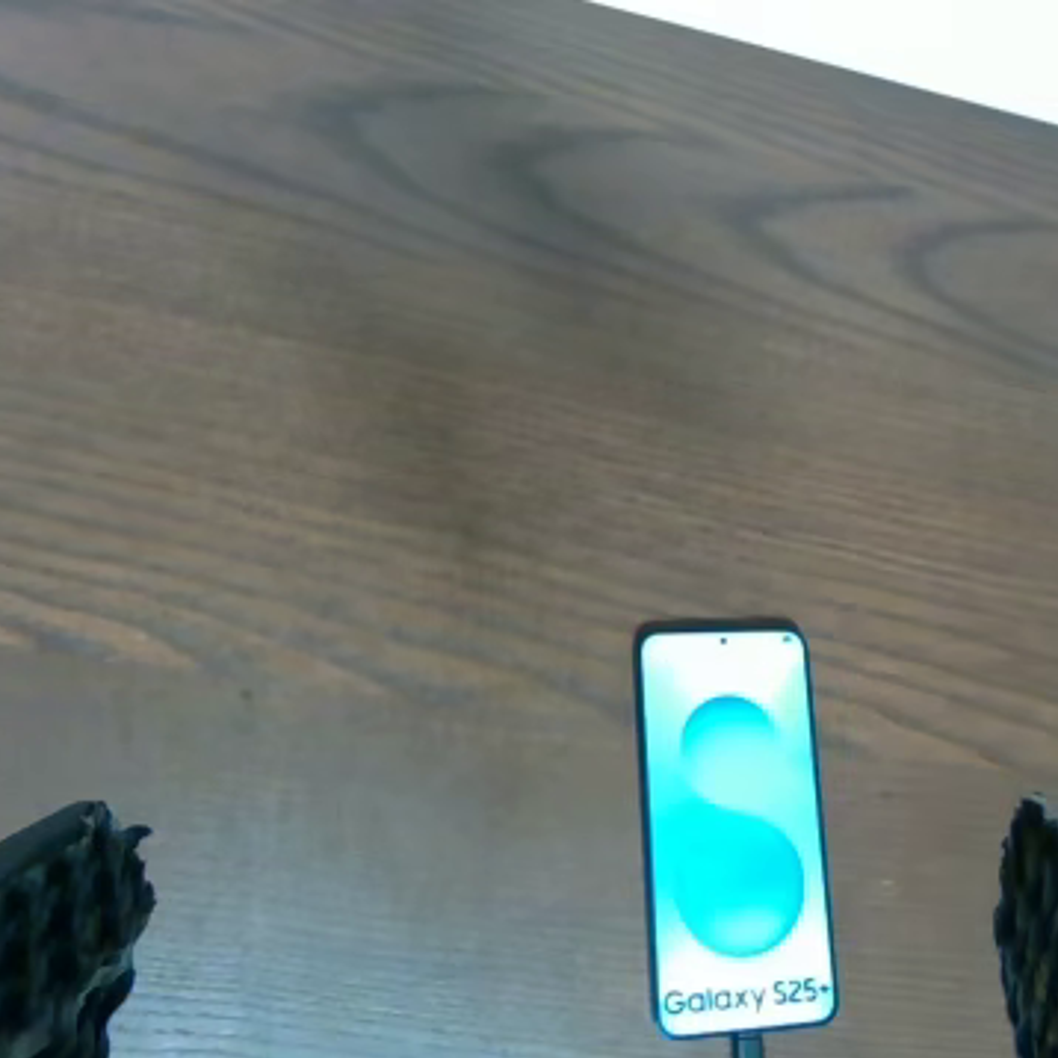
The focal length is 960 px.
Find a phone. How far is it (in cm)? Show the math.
Location: (740, 929)
Opposite edges: (642, 830), (819, 821)
Size in pixels = sqrt((819 - 642)^2 + (830 - 821)^2) = 177 px
Actual size ≈ 7.4 cm
Depth = focal length * actual size / size in pixels = 960 * 7.4 / 177 = 40.1 cm
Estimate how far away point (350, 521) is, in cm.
39.2
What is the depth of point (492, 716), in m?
0.39
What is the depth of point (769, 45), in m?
0.49
